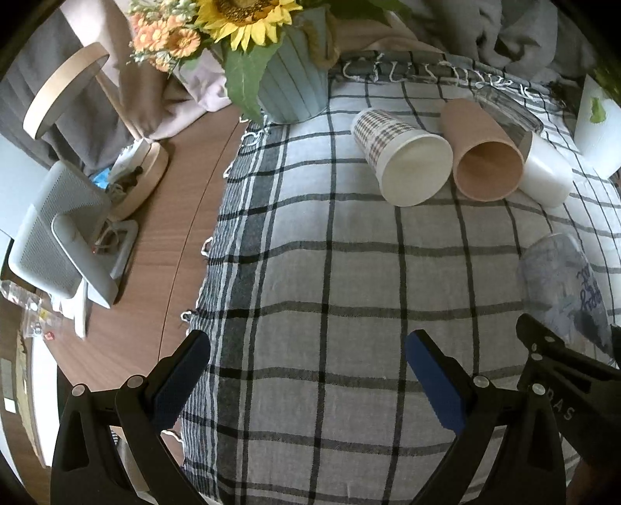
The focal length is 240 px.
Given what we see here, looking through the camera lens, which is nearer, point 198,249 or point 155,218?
point 198,249

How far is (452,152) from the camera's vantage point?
16.5cm

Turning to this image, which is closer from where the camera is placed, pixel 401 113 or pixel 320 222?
pixel 320 222

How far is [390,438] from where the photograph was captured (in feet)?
0.432

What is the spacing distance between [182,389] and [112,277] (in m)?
0.301

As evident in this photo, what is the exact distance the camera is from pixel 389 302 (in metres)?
0.174

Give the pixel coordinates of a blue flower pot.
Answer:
(294, 89)

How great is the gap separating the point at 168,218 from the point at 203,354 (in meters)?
0.267

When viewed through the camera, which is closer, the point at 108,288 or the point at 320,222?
the point at 320,222

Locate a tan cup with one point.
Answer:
(481, 152)

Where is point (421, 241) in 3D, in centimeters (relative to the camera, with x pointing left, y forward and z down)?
(-9.6, 18.4, -1.8)

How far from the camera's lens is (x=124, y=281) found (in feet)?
0.888

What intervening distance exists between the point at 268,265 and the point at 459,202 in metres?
0.191

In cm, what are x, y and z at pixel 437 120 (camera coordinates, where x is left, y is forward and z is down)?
(-17.3, 24.0, -19.0)

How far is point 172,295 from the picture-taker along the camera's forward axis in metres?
0.235

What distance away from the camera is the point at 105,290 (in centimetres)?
23.1

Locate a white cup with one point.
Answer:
(547, 175)

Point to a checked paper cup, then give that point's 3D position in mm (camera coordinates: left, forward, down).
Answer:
[400,155], at (-70, 158, -81)

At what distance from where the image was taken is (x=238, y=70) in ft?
0.528

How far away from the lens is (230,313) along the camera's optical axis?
202mm

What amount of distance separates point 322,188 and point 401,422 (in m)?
0.219

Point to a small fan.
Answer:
(65, 237)

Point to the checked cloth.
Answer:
(330, 272)
